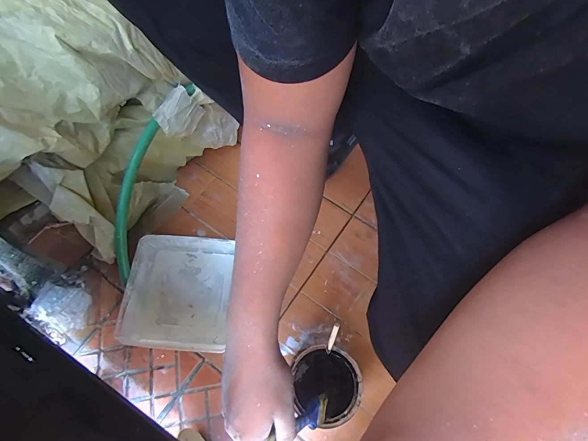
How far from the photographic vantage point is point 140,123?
0.606 meters

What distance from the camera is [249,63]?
28.1 cm

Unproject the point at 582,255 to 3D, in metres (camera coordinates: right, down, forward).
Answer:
(0.172, 0.021, 0.197)

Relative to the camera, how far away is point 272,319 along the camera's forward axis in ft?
1.089

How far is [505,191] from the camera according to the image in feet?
0.940

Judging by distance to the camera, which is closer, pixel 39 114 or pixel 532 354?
pixel 532 354

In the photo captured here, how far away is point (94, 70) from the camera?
487mm

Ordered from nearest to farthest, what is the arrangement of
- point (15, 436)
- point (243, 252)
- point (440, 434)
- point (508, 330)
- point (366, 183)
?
1. point (440, 434)
2. point (508, 330)
3. point (243, 252)
4. point (15, 436)
5. point (366, 183)

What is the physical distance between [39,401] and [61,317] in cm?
18.8

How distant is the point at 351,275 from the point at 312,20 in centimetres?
51.1

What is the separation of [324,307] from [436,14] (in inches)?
21.36

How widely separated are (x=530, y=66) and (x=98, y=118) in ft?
1.832

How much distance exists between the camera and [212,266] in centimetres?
66.7

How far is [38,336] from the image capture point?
569 millimetres

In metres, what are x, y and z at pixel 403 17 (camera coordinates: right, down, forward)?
(0.065, -0.120, 0.196)

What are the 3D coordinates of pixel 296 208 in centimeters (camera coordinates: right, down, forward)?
(0.2, -1.3, 34.2)

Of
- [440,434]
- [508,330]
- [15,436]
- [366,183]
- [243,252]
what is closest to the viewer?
[440,434]

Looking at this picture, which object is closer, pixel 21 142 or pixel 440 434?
pixel 440 434

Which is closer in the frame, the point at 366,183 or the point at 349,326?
the point at 349,326

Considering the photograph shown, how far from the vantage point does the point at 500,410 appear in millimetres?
159

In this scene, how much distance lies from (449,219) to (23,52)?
0.588 m

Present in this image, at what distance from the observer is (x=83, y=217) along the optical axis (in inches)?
21.03

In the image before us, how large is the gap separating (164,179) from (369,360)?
1.834 ft
